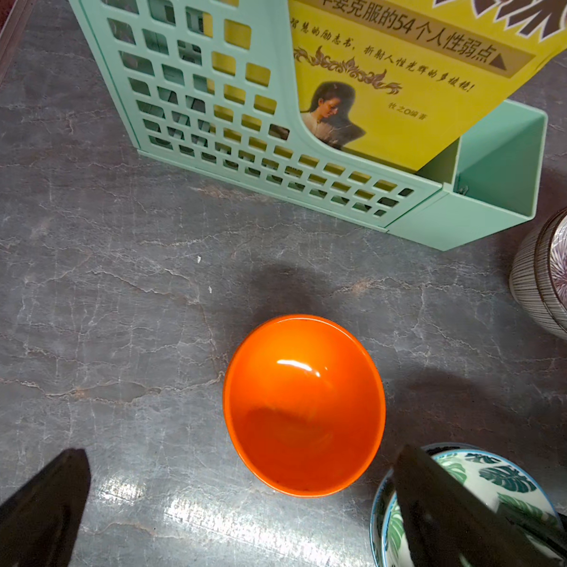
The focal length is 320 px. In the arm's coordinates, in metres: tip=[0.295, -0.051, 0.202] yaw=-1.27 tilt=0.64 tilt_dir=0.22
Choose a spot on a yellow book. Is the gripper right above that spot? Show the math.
Yellow book: at (405, 72)
Spot straight below the gripper: (228, 393)
Gap right in the image ≈ 0.093 m
Gap up in the image ≈ 0.167 m
Image right, in the arm's axes = (cos(yaw), sin(yaw)) = (cos(-1.27), sin(-1.27)) = (0.296, -0.955)
Image up, in the arm's axes = (-sin(yaw), cos(yaw)) = (0.955, 0.296)
Move = gap right · image right + gap up · image up = 0.093 · (0.296, -0.955) + 0.167 · (0.955, 0.296) = (0.187, -0.039) m
Goal = tip + move = (0.295, -0.051) + (0.187, -0.039) = (0.482, -0.090) m
Length of the move = √(0.187² + (-0.039)²) = 0.191 m
Lined up (within 0.02 m)? 0.191 ≥ 0.02, so no
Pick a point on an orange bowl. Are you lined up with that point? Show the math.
Orange bowl: at (304, 394)
Spot straight below the gripper: (228, 393)
Gap right in the image ≈ 0.063 m
Gap up in the image ≈ -0.008 m
Image right, in the arm's axes = (cos(yaw), sin(yaw)) = (cos(-1.27), sin(-1.27)) = (0.296, -0.955)
Image up, in the arm's axes = (-sin(yaw), cos(yaw)) = (0.955, 0.296)
Move = gap right · image right + gap up · image up = 0.063 · (0.296, -0.955) + (-0.008) · (0.955, 0.296) = (0.011, -0.063) m
Goal = tip + move = (0.295, -0.051) + (0.011, -0.063) = (0.306, -0.114) m
Length of the move = √(0.011² + (-0.063)²) = 0.064 m
Lined up (within 0.02 m)? 0.064 ≥ 0.02, so no
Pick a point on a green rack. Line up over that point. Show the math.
Green rack: at (203, 91)
Spot straight below the gripper: (228, 393)
Gap right in the image ≈ -0.018 m
Gap up in the image ≈ 0.185 m
Image right, in the arm's axes = (cos(yaw), sin(yaw)) = (cos(-1.27), sin(-1.27)) = (0.296, -0.955)
Image up, in the arm's axes = (-sin(yaw), cos(yaw)) = (0.955, 0.296)
Move = gap right · image right + gap up · image up = -0.018 · (0.296, -0.955) + 0.185 · (0.955, 0.296) = (0.171, 0.072) m
Goal = tip + move = (0.295, -0.051) + (0.171, 0.072) = (0.466, 0.021) m
Length of the move = √(0.171² + 0.072²) = 0.186 m
Lined up before the move (within 0.02 m)? 0.186 ≥ 0.02, so no
